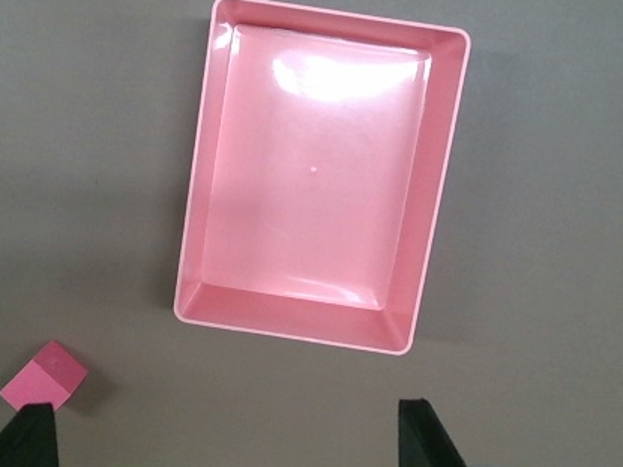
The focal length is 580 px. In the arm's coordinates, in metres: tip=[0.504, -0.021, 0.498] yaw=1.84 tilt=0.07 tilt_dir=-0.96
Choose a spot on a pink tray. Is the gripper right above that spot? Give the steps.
Pink tray: pixel (195, 212)
Spot straight below the gripper: (281, 188)
Offset right in the picture ≈ -0.087 m
Offset up in the picture ≈ -0.017 m
Picture right, in the arm's axes = (cos(yaw), sin(yaw)) = (cos(1.84), sin(1.84)) = (-0.266, 0.964)
Picture up, in the arm's axes = (-sin(yaw), cos(yaw)) = (-0.964, -0.266)
Move = offset right * picture right + offset up * picture up = -0.087 * (-0.266, 0.964) + (-0.017) * (-0.964, -0.266) = (0.040, -0.079) m
New position = tip + move = (0.504, -0.021) + (0.040, -0.079) = (0.544, -0.100) m
Distance to move = sqrt(0.040^2 + (-0.079)^2) = 0.089 m
Lined up (within 0.02 m)? 0.089 >= 0.02, so no
